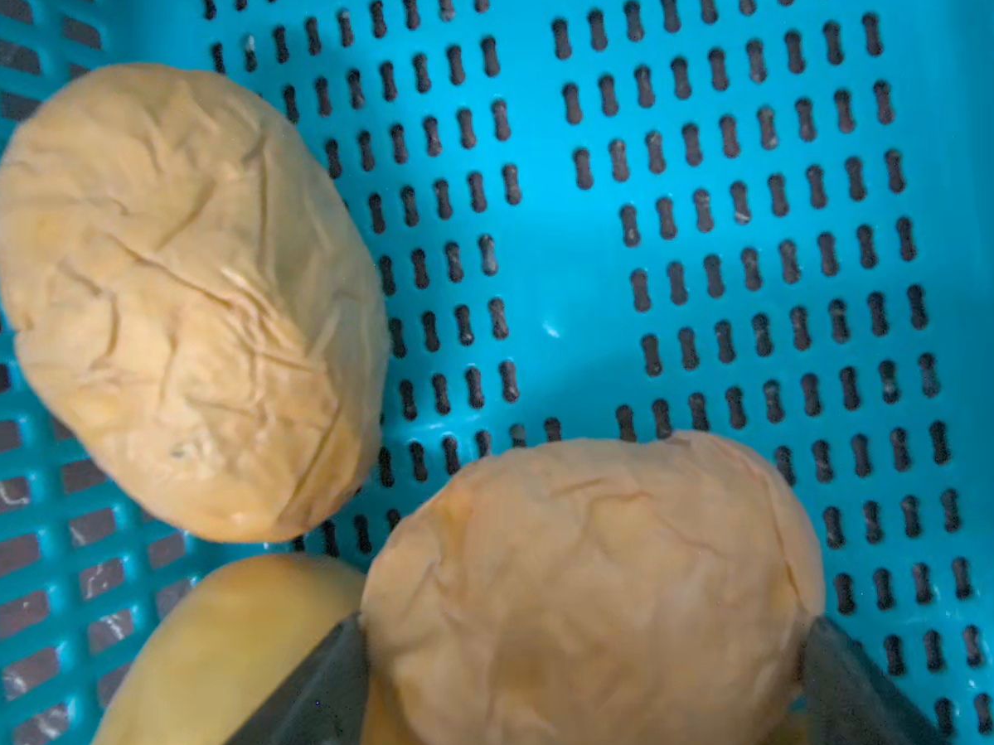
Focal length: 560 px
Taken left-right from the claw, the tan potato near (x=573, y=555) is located 0.2cm to the left.
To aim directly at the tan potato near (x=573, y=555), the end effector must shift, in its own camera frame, up.
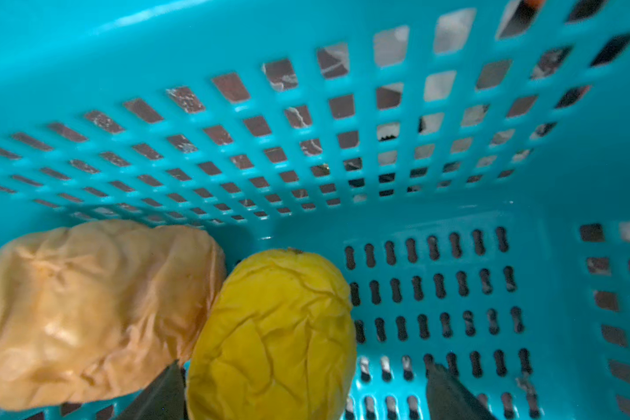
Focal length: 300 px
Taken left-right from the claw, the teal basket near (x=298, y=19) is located 0.1cm to the left.
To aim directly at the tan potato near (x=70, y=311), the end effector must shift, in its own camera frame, up.
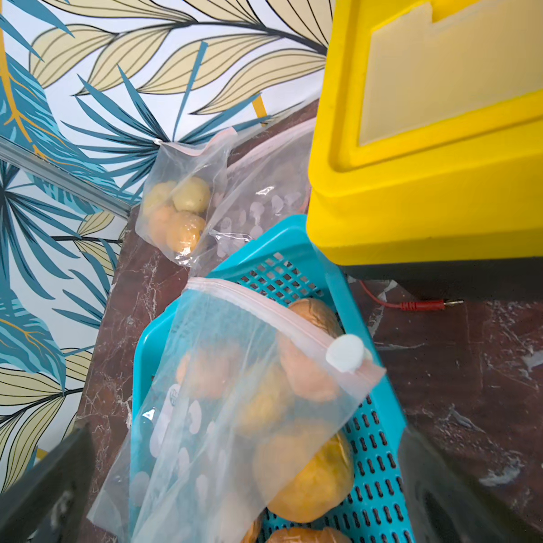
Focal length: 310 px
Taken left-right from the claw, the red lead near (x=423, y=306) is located 15.4cm to the right.
